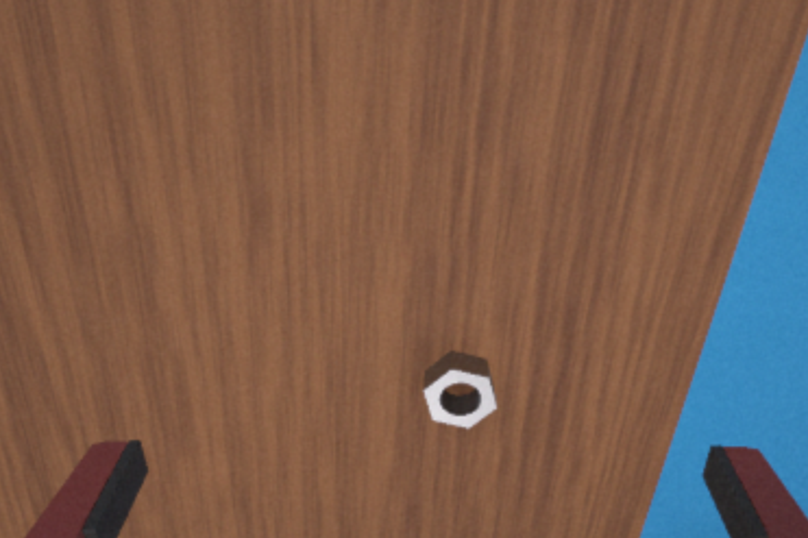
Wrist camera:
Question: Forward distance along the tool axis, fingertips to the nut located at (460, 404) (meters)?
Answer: 0.045 m

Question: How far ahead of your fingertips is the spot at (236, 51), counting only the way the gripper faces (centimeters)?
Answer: 4.9 cm

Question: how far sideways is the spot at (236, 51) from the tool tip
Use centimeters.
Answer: 3.7 cm left

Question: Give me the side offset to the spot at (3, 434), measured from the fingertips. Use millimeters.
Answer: 114 mm left

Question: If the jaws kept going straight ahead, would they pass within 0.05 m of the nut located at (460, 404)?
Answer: yes

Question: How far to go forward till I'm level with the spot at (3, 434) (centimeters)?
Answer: 5.0 cm

